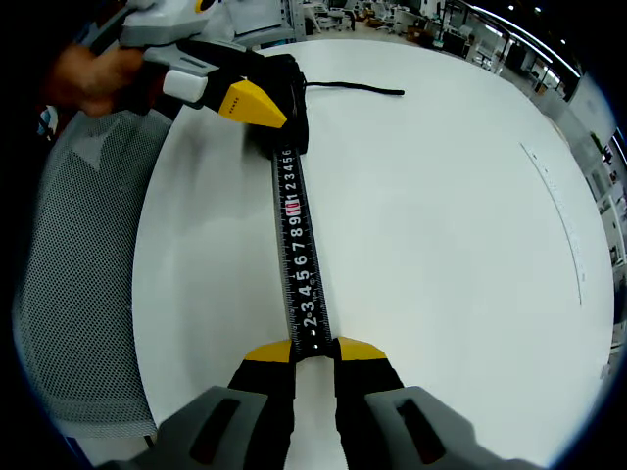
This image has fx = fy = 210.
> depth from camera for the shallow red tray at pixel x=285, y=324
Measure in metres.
no shallow red tray in this image
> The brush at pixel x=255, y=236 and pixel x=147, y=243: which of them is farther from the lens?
no brush in view
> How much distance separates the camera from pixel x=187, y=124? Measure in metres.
0.223 m
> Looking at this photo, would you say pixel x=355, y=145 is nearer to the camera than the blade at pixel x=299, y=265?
no
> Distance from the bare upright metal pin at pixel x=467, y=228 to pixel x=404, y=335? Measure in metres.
not in view
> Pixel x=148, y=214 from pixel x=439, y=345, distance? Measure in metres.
0.299 m
